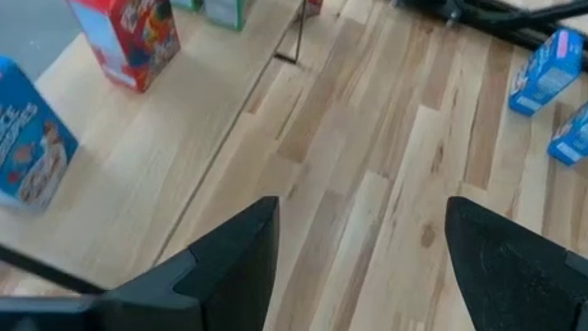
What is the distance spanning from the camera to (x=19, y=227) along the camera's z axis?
0.377 metres

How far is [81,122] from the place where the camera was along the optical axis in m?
0.420

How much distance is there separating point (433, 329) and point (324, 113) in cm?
32.7

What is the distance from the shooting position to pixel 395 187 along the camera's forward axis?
581 millimetres

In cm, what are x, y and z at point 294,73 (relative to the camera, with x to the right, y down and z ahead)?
(0.1, -14.3, 64.4)

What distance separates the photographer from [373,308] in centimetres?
51.3

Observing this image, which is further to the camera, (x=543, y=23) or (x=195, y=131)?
(x=543, y=23)

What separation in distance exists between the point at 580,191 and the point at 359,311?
39.5 centimetres

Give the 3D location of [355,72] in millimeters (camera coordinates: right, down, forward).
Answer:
(100, -149, 655)

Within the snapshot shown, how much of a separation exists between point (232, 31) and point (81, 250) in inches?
10.84

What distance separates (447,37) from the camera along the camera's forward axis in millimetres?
702

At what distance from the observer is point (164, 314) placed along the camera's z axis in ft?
0.165

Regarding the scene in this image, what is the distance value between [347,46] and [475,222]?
24.67 inches

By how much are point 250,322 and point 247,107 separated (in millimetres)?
545

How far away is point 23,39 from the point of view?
1599 mm

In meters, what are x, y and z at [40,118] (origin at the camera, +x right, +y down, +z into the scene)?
(-0.202, -0.038, 0.348)

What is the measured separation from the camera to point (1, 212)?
38.1cm

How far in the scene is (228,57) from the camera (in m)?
0.467

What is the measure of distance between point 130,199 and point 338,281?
26.9cm

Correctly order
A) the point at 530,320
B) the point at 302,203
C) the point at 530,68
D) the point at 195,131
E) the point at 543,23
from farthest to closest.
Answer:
the point at 543,23, the point at 530,68, the point at 302,203, the point at 195,131, the point at 530,320

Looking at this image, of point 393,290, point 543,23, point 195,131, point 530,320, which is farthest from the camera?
point 543,23

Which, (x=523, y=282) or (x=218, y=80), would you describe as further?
(x=218, y=80)

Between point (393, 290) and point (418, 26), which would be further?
point (418, 26)
